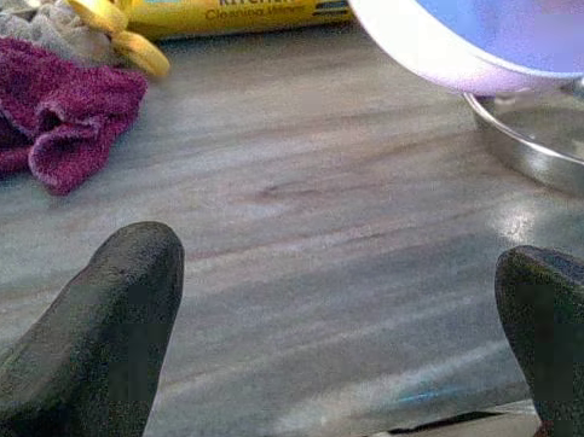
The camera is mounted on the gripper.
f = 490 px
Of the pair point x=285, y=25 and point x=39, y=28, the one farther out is point x=285, y=25.
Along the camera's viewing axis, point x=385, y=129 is thirty centimetres out.
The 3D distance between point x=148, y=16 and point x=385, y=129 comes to twenty-one centimetres.
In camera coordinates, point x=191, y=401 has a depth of sixteen centimetres.
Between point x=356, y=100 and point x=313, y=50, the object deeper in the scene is point x=313, y=50.
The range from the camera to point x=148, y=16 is thirty-eight centimetres.
